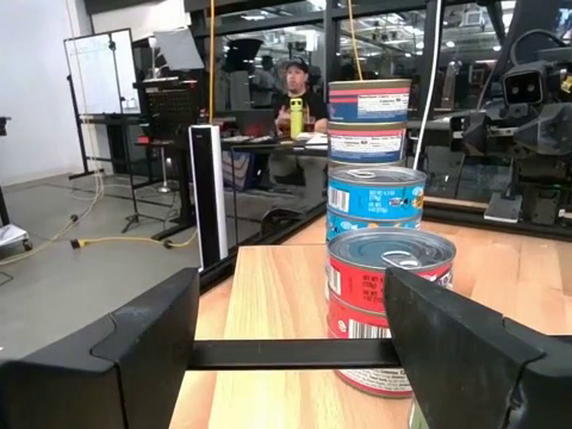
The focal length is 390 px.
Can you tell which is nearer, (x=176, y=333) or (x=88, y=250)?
(x=176, y=333)

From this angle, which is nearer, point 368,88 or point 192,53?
point 368,88

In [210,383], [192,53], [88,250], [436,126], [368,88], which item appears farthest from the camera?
[192,53]

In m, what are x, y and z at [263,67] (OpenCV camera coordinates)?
(-0.233, -1.512, 3.968)

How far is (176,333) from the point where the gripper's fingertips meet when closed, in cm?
3.9

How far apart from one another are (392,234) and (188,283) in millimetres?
237

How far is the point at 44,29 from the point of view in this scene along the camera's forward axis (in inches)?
165.97

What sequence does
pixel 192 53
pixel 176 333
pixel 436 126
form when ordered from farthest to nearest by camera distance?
1. pixel 192 53
2. pixel 436 126
3. pixel 176 333

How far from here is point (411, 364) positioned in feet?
0.31

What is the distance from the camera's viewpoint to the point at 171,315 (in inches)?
2.95

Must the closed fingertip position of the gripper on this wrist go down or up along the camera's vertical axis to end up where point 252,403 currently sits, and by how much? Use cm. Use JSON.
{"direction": "down", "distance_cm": 11.0}

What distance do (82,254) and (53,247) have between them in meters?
0.32

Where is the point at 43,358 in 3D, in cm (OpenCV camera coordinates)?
(-3.6, 2.1, 5.4)

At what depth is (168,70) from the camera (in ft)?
10.76

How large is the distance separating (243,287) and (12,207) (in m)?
4.06

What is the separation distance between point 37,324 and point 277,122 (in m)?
1.79

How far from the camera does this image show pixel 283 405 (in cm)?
26.0

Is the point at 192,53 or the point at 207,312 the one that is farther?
the point at 192,53

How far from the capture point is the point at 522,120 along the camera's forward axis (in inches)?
21.03

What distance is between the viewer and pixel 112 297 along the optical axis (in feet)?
6.78

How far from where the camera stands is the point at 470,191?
918mm

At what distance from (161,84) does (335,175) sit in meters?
2.38

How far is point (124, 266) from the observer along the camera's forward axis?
2.42m

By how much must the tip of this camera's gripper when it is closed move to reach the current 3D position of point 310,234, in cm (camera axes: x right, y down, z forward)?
(3.9, 1.4, 57.0)

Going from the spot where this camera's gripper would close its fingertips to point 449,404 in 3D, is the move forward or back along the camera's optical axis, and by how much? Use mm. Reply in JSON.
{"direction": "back", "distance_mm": 30}

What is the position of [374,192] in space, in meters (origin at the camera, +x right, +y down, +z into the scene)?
(0.072, -0.018, 0.323)

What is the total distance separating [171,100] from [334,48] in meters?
1.92
